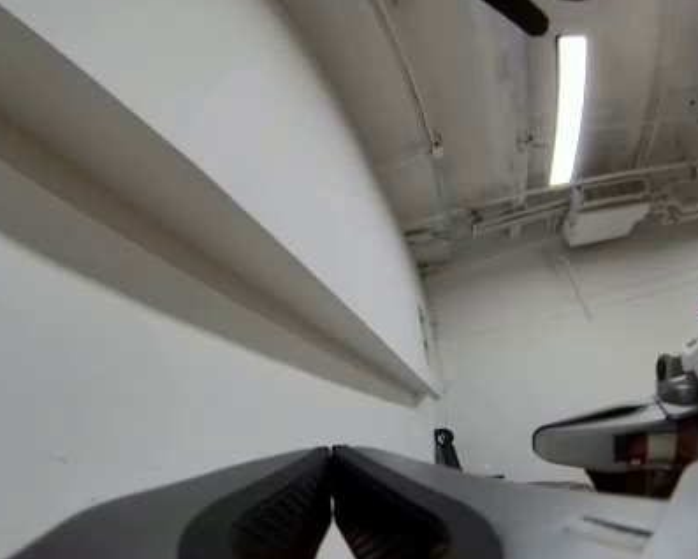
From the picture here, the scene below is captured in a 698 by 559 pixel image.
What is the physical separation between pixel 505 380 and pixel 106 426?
10.567 feet

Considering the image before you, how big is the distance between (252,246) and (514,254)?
358.0cm

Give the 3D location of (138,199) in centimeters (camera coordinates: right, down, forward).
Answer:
(-35.1, -14.9, 36.8)

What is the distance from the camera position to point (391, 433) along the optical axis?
1347 millimetres

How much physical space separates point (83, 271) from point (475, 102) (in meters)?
2.56

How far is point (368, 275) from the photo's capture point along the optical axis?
3.393 ft

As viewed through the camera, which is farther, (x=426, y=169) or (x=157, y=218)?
(x=426, y=169)

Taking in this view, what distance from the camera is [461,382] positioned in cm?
274.1

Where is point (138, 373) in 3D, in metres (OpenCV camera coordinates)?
(-0.321, 0.135, 0.312)

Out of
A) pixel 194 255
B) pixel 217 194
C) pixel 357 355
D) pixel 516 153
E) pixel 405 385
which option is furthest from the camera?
pixel 516 153

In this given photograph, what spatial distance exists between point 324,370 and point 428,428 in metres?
1.77

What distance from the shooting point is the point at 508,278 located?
121.87 inches

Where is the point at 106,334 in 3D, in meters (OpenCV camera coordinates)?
(-0.350, 0.069, 0.286)

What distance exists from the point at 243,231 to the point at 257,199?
0.207ft

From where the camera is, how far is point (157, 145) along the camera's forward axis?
0.974 feet

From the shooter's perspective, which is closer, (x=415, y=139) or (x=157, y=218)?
(x=157, y=218)

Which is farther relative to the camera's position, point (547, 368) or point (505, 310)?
point (505, 310)

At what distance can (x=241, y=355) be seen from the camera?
1.757 feet

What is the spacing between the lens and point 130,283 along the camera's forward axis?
0.35 metres

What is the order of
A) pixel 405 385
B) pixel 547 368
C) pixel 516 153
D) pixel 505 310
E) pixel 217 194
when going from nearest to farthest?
pixel 217 194 → pixel 405 385 → pixel 516 153 → pixel 547 368 → pixel 505 310

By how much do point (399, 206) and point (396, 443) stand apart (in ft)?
6.77

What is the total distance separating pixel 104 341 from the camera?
0.920ft

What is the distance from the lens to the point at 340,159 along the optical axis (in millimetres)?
1157
